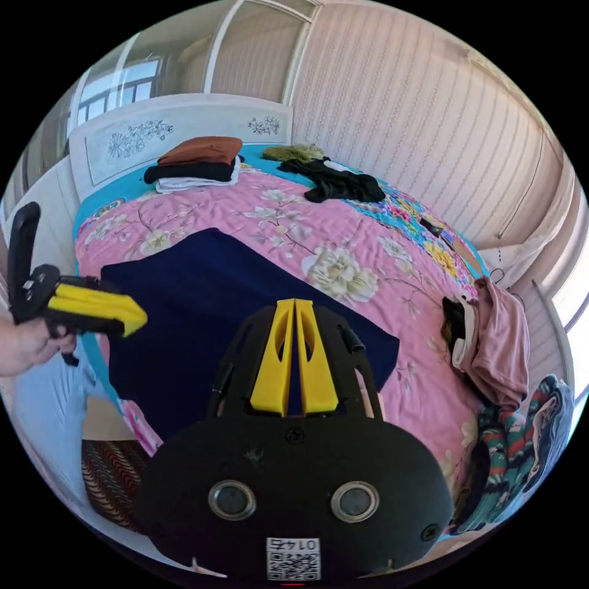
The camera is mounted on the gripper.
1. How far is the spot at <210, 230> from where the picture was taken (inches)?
Approximately 12.9in
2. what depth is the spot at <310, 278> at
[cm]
Approximately 33.1cm
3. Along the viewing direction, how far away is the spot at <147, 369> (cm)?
Approximately 16.1cm
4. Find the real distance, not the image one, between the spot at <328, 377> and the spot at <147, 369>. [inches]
Approximately 9.0in
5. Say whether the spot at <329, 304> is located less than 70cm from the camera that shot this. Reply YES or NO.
YES
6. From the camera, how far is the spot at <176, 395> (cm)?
Approximately 15.8cm
